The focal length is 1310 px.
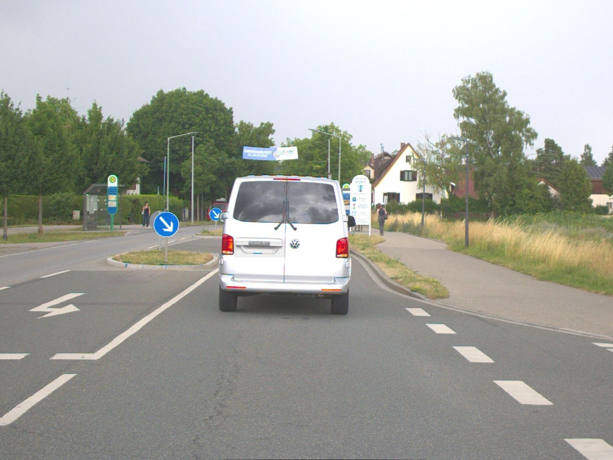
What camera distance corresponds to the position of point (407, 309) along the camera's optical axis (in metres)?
20.4

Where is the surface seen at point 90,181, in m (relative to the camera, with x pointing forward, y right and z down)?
(75.84, -12.44, -2.77)

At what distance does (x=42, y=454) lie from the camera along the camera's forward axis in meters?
7.94

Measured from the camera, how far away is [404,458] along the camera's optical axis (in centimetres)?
802

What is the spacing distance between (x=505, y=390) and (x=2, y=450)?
471 cm

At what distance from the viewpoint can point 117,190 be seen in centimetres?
7681

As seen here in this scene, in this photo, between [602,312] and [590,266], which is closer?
[602,312]

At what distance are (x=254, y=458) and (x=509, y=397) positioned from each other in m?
3.40

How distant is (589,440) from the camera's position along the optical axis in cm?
862

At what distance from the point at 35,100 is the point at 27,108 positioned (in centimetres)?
52

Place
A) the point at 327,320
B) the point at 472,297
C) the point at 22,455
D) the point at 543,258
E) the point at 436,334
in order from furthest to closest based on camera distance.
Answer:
the point at 543,258 > the point at 472,297 > the point at 327,320 > the point at 436,334 > the point at 22,455

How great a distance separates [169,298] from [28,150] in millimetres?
38442

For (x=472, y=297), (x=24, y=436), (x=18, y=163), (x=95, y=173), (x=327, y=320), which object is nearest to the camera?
(x=24, y=436)

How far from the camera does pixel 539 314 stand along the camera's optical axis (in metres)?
19.6

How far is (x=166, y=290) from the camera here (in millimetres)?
22795

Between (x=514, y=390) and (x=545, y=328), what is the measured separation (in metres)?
6.79

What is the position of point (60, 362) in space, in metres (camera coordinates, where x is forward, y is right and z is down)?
(12.63, -2.37, 1.26)

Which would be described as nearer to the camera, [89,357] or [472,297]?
[89,357]

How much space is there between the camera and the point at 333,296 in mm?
18136

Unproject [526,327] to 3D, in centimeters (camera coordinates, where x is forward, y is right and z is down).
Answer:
(1735, 290, 128)

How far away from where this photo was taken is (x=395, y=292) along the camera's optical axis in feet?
79.8

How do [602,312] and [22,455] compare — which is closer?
[22,455]

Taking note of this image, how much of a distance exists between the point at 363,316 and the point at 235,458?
35.5 feet
